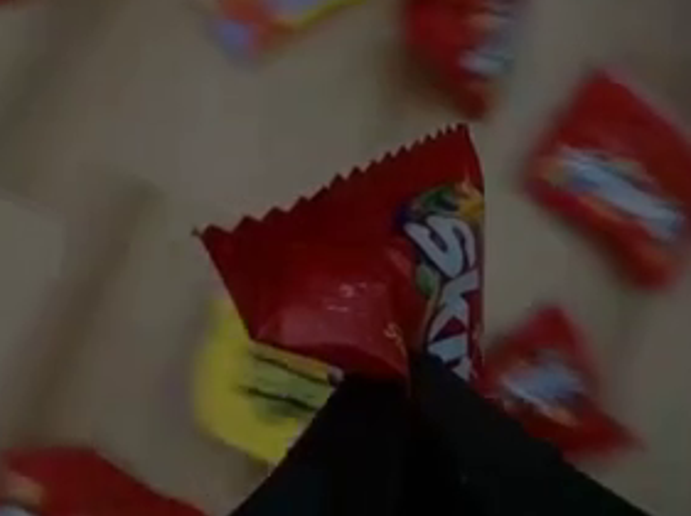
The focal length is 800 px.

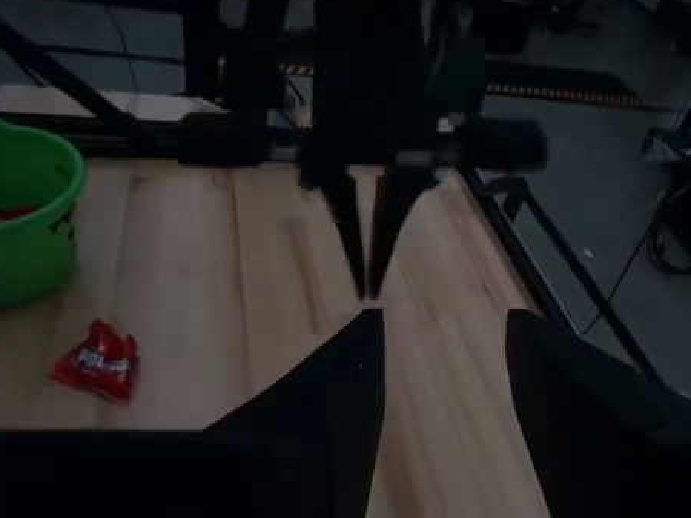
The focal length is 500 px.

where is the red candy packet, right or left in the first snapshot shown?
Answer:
Right.
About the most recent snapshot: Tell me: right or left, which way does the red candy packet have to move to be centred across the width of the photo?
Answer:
Right.
